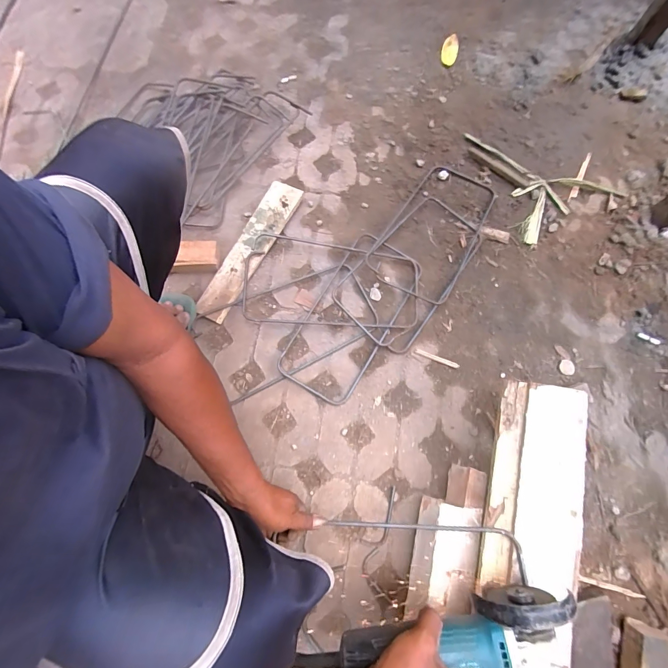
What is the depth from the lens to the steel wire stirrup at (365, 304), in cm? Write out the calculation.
Edge pixels: (339, 245), (339, 405)
Actual size across the line of sight ≈ 32.9 cm
Size in the image = 405 - 245 = 160 px
Focal length ≈ 350 px
Depth = focal length · actual size / size in the image = 350 · 32.9 / 160 = 72.0 cm
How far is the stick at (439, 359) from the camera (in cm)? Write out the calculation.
Edge pixels: (414, 350), (459, 367)
Actual size across the line of sight ≈ 9.6 cm
Size in the image = √((459 - 414)² + (367 - 350)²) = 48 px
Depth = focal length · actual size / size in the image = 350 · 9.6 / 48 = 70.0 cm
